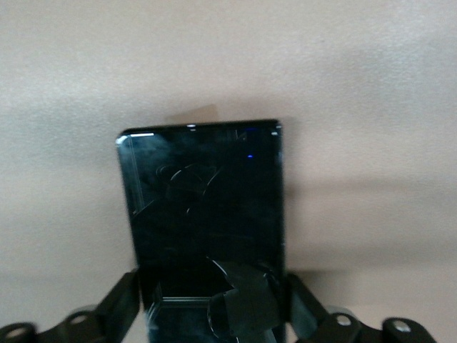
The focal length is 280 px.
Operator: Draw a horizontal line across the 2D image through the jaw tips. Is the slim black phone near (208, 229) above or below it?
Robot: above
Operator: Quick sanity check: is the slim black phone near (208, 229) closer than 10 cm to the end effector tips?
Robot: yep
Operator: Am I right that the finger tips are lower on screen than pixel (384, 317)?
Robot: nope
